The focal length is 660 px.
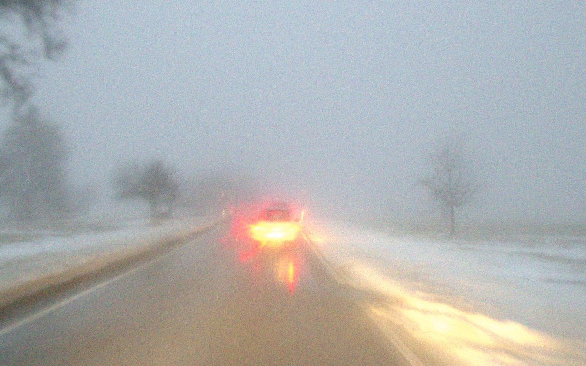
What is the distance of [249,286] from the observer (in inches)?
489

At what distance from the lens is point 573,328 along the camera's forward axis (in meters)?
8.35

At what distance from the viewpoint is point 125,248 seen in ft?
65.4

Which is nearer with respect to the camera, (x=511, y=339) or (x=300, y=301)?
(x=511, y=339)

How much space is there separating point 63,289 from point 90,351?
5.40 metres

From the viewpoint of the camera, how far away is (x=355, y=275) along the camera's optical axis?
15.2m

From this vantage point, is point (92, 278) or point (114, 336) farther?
point (92, 278)

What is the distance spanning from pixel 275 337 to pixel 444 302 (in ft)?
10.2

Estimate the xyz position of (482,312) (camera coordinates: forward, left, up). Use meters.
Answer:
(8.74, -2.50, -1.63)

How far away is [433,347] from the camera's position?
24.2 ft

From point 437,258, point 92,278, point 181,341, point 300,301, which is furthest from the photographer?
point 437,258

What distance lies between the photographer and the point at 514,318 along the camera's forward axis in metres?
8.27

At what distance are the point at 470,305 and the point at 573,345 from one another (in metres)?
1.90

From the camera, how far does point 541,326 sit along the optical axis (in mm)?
8033

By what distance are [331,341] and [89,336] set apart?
9.14 ft

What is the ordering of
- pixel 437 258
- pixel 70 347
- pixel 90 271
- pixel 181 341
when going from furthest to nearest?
pixel 437 258 > pixel 90 271 > pixel 181 341 > pixel 70 347

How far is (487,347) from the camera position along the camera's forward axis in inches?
274

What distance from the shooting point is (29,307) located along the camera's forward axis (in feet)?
32.8

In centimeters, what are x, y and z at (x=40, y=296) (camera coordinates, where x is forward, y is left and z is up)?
(1108, 423, -181)

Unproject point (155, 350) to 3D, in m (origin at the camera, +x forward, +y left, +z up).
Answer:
(7.08, 1.47, -1.71)

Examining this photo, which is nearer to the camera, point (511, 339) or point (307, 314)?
point (511, 339)

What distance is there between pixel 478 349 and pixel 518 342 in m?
0.92

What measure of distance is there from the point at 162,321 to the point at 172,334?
3.24ft
